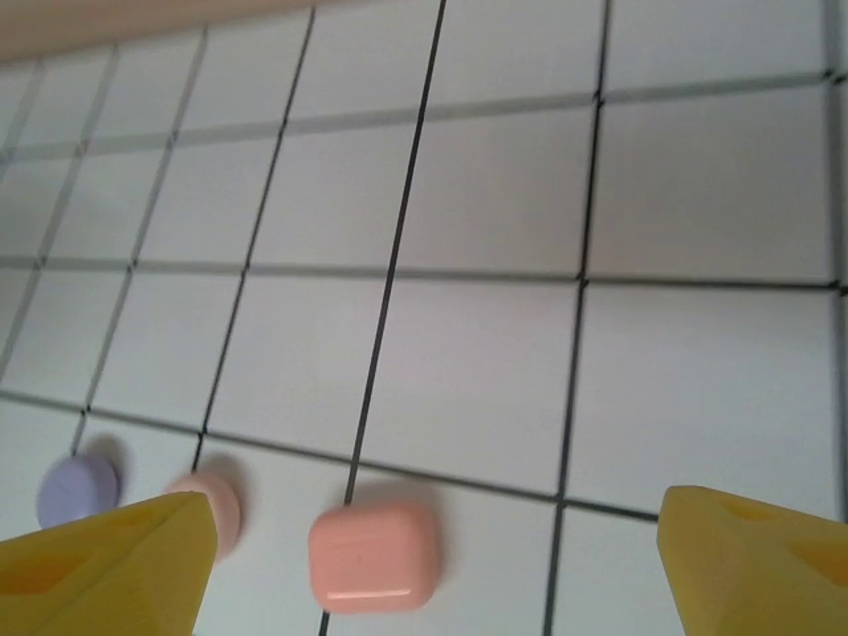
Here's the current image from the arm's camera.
Estimate the sideways and vertical offset of the pale pink charging case seen at x=372, y=553 from the gripper's line of sight. In centimeters, please. Format: JSON Count right and down as positive.
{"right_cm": -2.4, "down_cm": 11.5}
How far away along the pointing direction is the pale pink charging case seen at x=372, y=553 from the gripper fingertips, in centimeters? Format: JSON
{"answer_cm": 8.8}
Determine whether the lilac round case seen at x=77, y=490 is positioned to the right of the gripper in the frame. Format: JSON
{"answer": false}
How far must the end effector move forward until its tips are level with the lilac round case seen at x=77, y=490, in centimeters? Format: JSON
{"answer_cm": 15.1}
